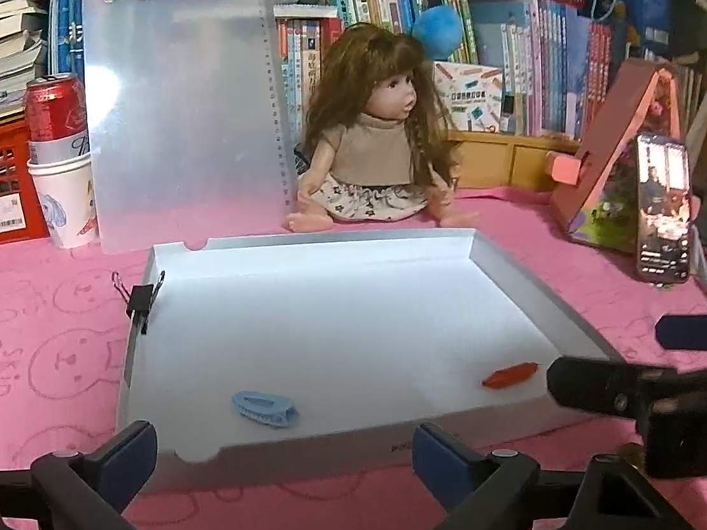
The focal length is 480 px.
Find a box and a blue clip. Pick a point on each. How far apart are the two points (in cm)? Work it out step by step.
Box: at (380, 333), depth ≈ 33.8 cm
Blue clip: at (270, 410), depth ≈ 25.7 cm
Offset in the image plane ≈ 8.5 cm
Depth offset = 33.8 - 25.7 = 8.1 cm
Distance = √(offset in the image plane² + depth offset²) = √(8.5² + 8.1²) = 11.7 cm
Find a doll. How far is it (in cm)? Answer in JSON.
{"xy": [377, 111], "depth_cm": 48.6}
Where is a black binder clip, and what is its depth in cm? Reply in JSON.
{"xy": [139, 301], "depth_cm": 31.2}
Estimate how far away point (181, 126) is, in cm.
48.2
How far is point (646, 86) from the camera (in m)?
0.386
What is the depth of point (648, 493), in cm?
6.8
